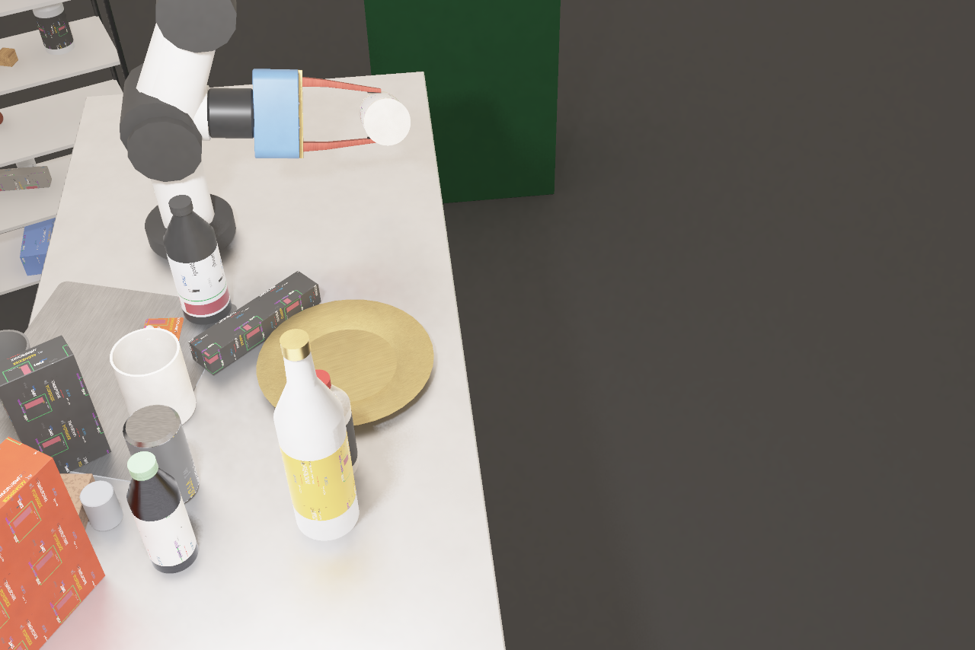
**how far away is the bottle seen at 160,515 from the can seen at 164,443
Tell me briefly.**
They're about 0.10 metres apart.

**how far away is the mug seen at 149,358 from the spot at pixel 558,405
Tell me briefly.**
They're about 1.32 metres apart.

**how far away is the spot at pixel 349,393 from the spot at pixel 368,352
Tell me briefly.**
They're about 0.08 metres apart.

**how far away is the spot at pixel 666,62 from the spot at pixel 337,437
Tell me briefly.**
They're about 2.77 metres apart.

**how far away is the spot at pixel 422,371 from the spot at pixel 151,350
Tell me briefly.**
They're about 0.35 metres apart.

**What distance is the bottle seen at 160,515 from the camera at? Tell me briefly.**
Roughly 1.24 metres from the viewpoint.

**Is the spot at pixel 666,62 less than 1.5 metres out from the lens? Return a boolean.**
false

